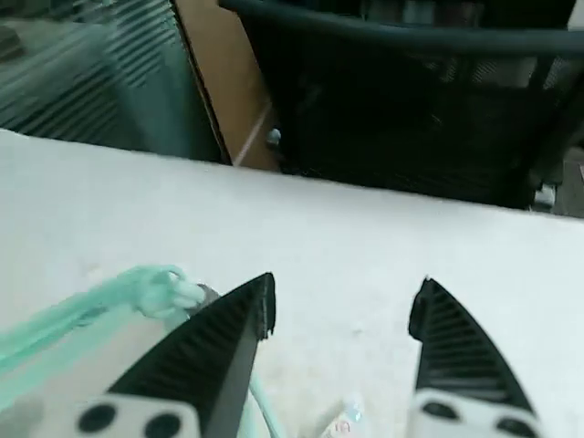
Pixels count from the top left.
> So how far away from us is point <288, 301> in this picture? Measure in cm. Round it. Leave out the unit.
42
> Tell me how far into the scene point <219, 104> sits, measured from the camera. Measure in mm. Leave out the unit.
1275
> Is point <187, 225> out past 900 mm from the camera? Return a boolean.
False
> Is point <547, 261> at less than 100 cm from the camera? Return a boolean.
True
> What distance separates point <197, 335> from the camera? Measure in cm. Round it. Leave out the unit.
10
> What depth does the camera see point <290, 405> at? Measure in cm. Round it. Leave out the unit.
35
